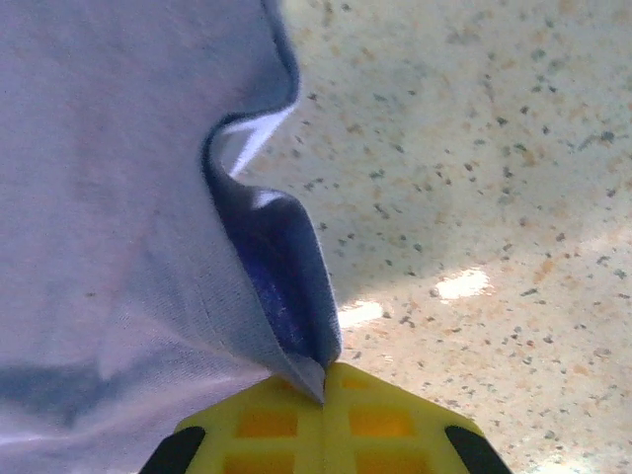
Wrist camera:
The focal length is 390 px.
I need the actual distance from the spot at pixel column 22, row 388 to the spot at pixel column 328, row 445, not the on-screen one. Tell me briefly.
=> Close to 137 mm.
Which would the camera see as farther away: the spot at pixel column 434, row 282 or the spot at pixel column 22, row 388? Answer in a sentence.
=> The spot at pixel column 22, row 388 is further.
How far back from the spot at pixel column 328, row 445 is the spot at pixel column 45, row 134 along the optical axis? Answer in a sentence.
=> It's 53 mm deeper.
Find the depth of the spot at pixel column 135, row 234. Tell me briefly.
=> 119 mm, roughly.
Could you estimate how far the spot at pixel column 142, row 189 is from the camera? Tell me briefly.
=> About 114 mm from the camera.
